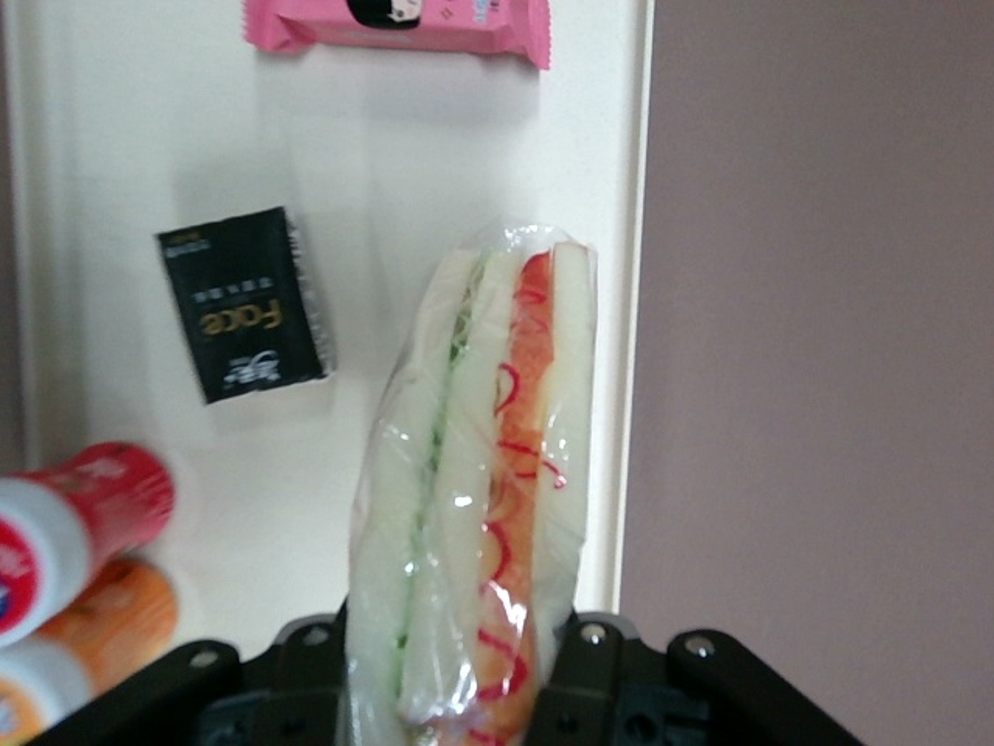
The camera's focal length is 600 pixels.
the small black packet how wide
(in inches)
Answer: around 2 inches
